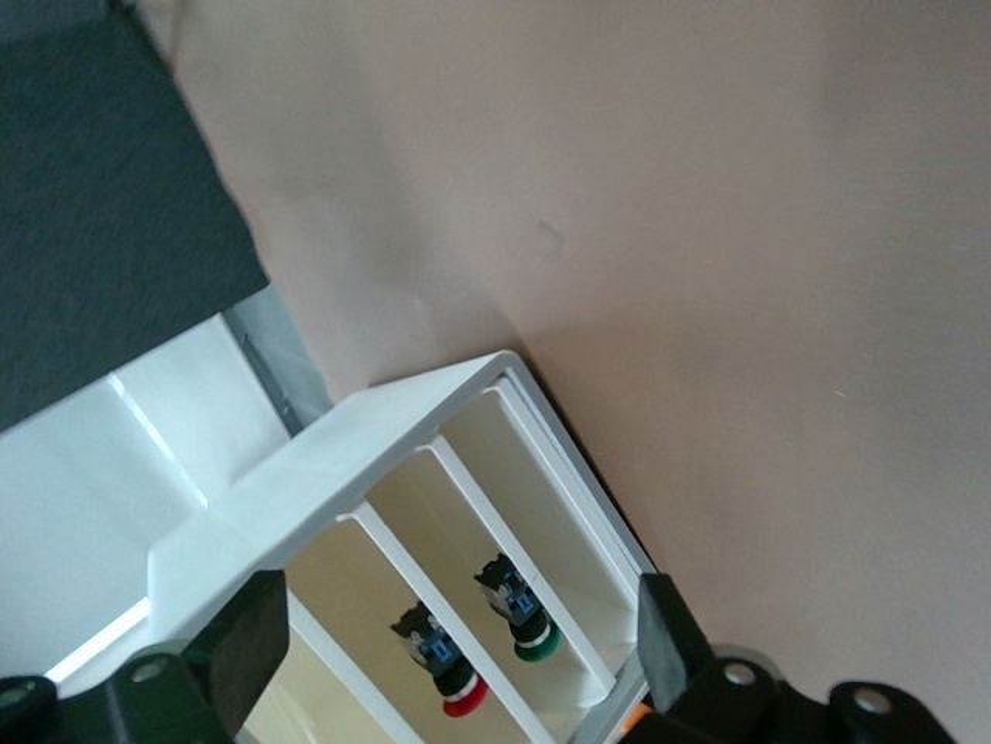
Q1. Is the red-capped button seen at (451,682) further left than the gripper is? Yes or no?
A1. yes

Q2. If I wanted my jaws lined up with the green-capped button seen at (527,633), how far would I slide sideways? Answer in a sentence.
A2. The side offset from the fingertips to the green-capped button seen at (527,633) works out to 3.0 centimetres right.

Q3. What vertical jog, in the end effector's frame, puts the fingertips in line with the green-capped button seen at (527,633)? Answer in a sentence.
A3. Relative to where the jaws point in the wrist view, the green-capped button seen at (527,633) is 15.3 centimetres down.

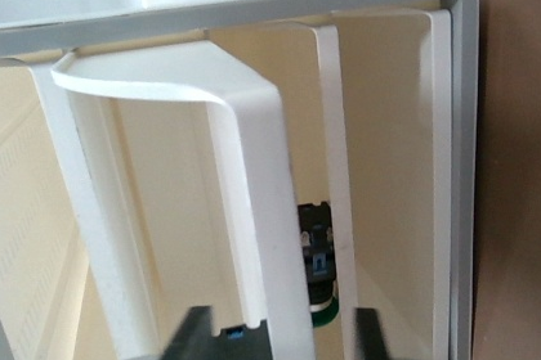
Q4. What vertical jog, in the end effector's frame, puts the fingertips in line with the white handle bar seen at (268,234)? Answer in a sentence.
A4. Relative to where the jaws point in the wrist view, the white handle bar seen at (268,234) is 4.8 centimetres up.

